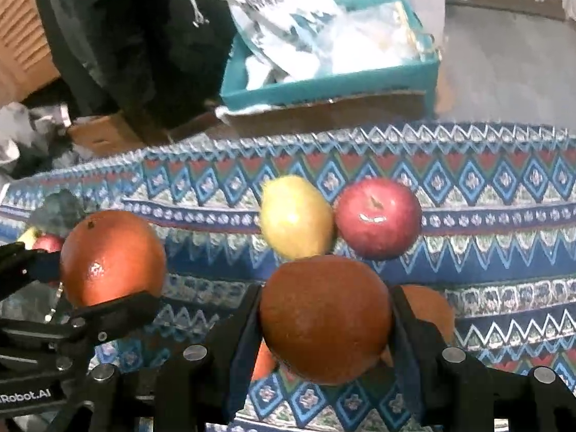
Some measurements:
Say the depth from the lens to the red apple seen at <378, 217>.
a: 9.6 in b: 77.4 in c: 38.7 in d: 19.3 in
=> a
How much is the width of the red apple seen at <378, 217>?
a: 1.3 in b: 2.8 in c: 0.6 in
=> b
